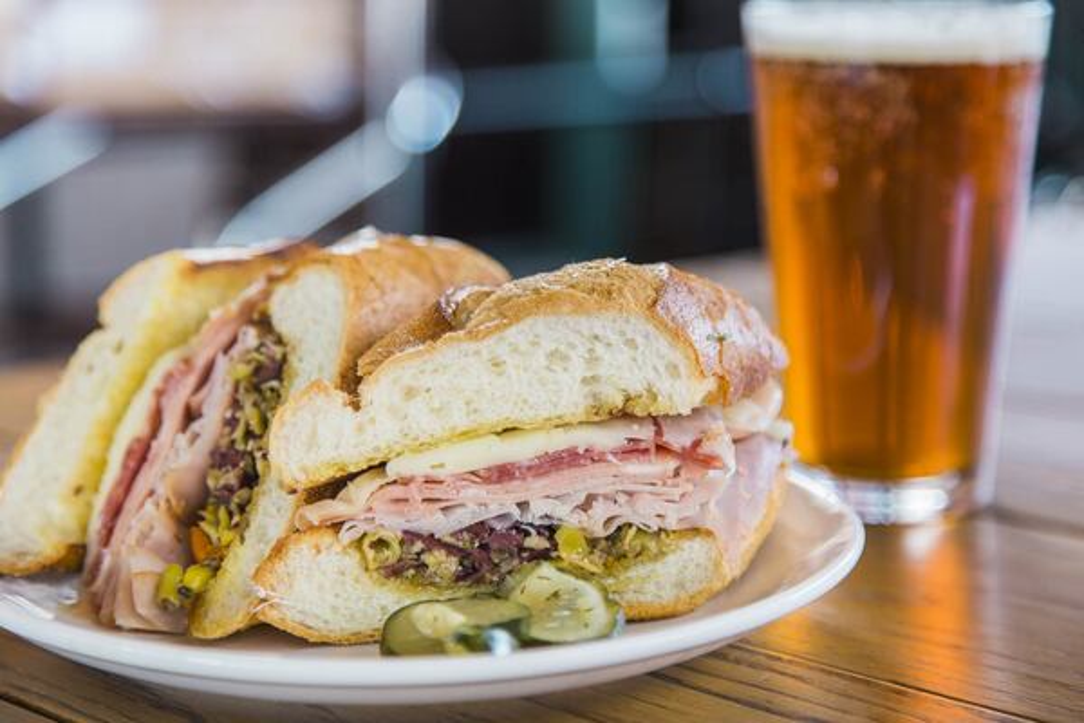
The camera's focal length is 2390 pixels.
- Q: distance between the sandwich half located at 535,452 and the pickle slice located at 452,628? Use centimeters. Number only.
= 6.0
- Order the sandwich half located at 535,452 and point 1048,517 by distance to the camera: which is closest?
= sandwich half located at 535,452
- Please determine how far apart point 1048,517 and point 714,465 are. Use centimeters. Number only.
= 18.7
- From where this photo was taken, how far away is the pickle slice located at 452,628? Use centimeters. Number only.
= 55.8
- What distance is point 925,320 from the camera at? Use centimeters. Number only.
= 75.8
